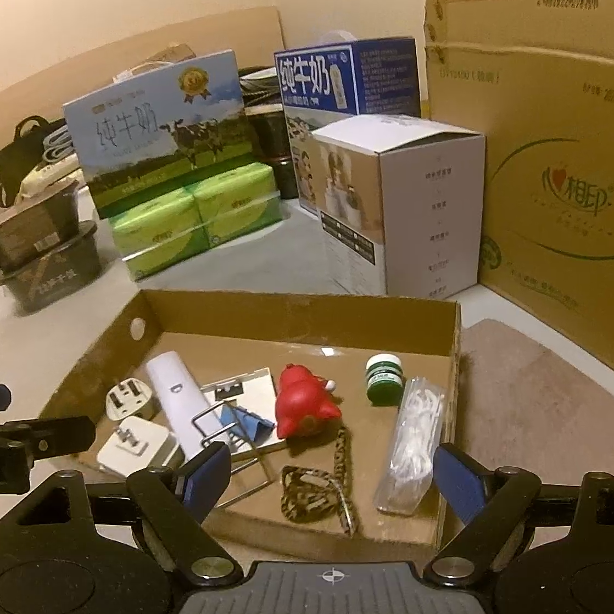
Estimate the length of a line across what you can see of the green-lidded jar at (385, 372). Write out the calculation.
Actual size: about 4.5 cm
Edges: (385, 353), (385, 407)
Size in pixels = 407 - 353 = 54 px
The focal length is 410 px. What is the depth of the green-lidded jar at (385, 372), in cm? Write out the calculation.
Depth = focal length * actual size / size in pixels = 410 * 4.5 / 54 = 34.2 cm
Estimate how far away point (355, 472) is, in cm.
30.1
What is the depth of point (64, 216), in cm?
53.2
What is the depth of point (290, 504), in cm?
27.5
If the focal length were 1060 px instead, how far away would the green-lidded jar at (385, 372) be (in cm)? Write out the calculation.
Depth = focal length * actual size / size in pixels = 1060 * 4.5 / 54 = 88.3 cm
